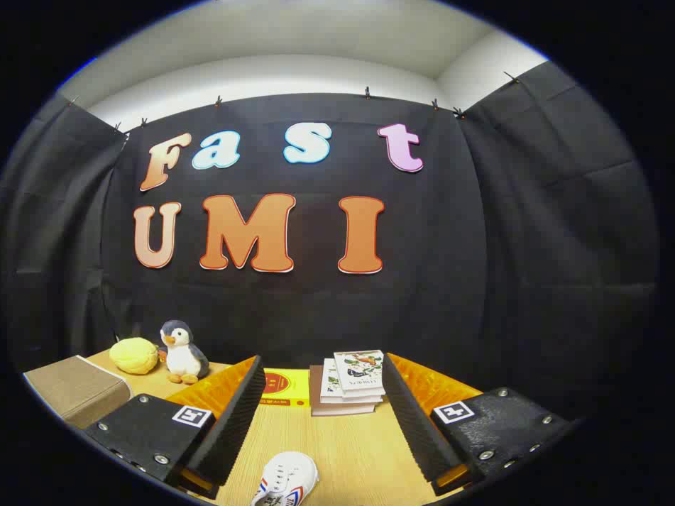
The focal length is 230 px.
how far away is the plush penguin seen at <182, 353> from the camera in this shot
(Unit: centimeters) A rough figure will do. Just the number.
50
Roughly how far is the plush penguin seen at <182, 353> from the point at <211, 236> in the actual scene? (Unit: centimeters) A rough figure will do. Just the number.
49
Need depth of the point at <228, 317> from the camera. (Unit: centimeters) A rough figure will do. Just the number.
77
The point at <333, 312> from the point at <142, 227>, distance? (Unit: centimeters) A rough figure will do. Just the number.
94
